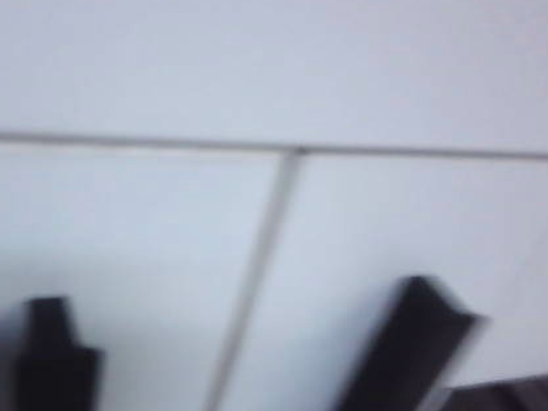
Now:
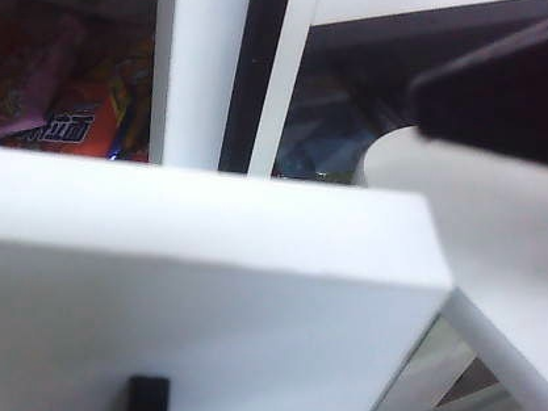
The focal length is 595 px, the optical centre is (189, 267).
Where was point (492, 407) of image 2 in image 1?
out of view
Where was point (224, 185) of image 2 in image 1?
moved
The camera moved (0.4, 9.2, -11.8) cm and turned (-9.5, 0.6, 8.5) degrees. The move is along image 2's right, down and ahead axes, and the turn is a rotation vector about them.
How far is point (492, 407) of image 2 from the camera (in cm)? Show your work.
Same point in image 1: out of view, so can't triangulate
Estimated depth ≈ 64.6 cm
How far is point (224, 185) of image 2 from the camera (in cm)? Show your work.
Same point in image 1: it moved, so can't triangulate
Estimated depth ≈ 8.3 cm
